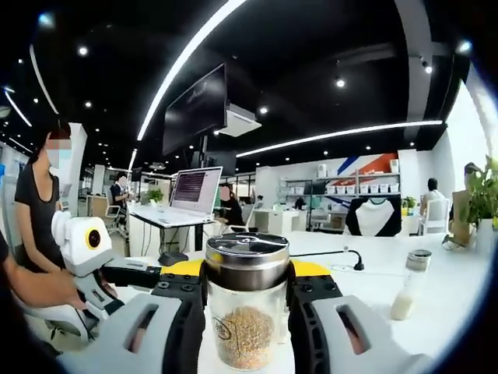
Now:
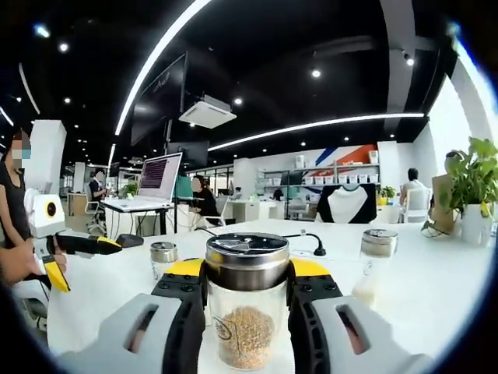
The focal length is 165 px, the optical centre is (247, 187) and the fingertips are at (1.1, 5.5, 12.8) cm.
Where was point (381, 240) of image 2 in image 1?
[421, 259]
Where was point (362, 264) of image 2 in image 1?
[402, 278]
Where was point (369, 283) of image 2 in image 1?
[409, 292]
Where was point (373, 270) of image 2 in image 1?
[411, 283]
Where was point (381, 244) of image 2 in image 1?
[421, 262]
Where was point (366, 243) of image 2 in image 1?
[410, 261]
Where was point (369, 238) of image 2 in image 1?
[412, 257]
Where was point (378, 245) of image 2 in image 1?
[418, 262]
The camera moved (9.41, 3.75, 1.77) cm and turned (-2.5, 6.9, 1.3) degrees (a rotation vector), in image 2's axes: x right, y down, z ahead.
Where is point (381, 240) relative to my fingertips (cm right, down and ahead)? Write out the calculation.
In image 1: (421, 259)
Lens distortion: too large to triangulate
Depth by eye ≈ 13.4 cm
Right of the camera ≈ 15.4 cm
Down from the camera ≈ 6.1 cm
Offset = (right, down, depth) - fingertips = (15.4, 6.1, 13.4) - (1.1, 5.5, 12.8) = (14.3, 0.6, 0.6) cm
Is that point where the fingertips would close? no
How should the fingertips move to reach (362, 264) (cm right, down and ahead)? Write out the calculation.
In image 1: (402, 278)
Lens distortion: too large to triangulate
Depth by eye ≈ 15.4 cm
Right of the camera ≈ 14.6 cm
Down from the camera ≈ 9.8 cm
Offset = (right, down, depth) - fingertips = (14.6, 9.8, 15.4) - (1.1, 5.5, 12.8) = (13.5, 4.3, 2.6) cm
Is that point where the fingertips would close? no
